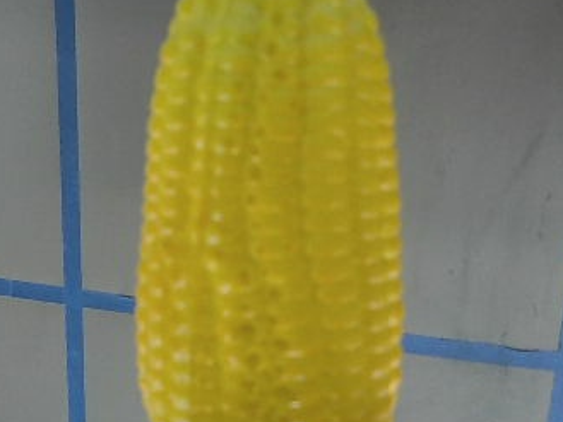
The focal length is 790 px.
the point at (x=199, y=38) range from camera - 13.0 centimeters
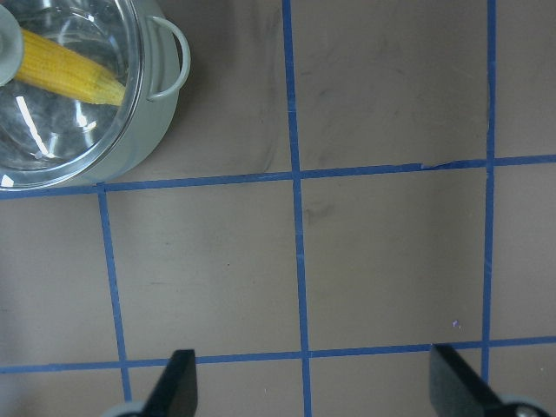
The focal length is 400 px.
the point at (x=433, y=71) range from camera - 47.3 centimeters
